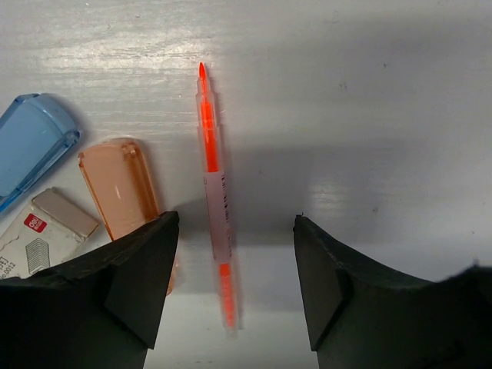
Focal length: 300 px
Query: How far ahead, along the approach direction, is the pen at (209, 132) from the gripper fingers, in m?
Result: 0.020 metres
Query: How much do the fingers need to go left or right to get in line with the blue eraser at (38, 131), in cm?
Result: Left by 8.0 centimetres
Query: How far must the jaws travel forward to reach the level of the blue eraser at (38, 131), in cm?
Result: 1.4 centimetres
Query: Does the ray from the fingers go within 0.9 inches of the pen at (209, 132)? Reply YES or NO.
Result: NO
